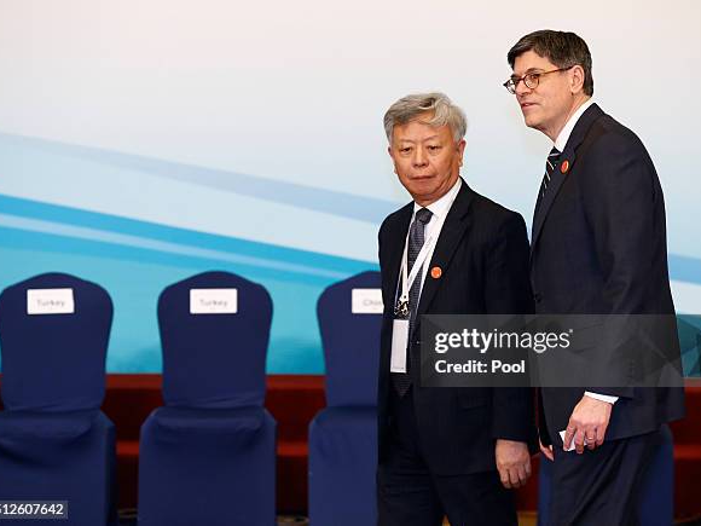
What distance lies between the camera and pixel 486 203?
463cm

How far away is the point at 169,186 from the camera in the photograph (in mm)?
9627

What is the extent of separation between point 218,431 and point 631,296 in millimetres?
3432

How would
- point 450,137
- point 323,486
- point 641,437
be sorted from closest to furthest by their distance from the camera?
1. point 641,437
2. point 450,137
3. point 323,486

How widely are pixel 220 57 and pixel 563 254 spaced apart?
5.76 metres

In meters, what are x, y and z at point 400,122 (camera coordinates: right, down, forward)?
(0.12, -0.34, 4.68)

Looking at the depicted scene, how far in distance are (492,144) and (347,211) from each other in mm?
799

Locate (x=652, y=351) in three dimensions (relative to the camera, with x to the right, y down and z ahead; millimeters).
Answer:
(622, 182, 3927)

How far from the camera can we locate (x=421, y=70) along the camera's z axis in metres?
9.48

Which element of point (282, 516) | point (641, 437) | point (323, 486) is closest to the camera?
point (641, 437)

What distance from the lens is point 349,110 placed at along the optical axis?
377 inches

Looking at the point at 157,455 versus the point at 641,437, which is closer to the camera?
the point at 641,437

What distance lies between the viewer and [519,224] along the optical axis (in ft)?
15.0

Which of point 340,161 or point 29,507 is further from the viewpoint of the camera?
point 340,161

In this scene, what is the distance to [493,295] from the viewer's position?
4.44 m

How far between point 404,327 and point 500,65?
4.96m

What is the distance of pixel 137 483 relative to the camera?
8.38 m

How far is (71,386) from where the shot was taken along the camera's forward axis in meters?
7.78

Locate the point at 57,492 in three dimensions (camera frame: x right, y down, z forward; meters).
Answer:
(-1.10, 0.86, 7.18)

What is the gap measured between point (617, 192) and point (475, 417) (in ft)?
2.65

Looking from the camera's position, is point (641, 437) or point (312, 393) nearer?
point (641, 437)

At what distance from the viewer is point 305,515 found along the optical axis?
8243 mm

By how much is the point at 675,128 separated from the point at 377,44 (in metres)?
1.53
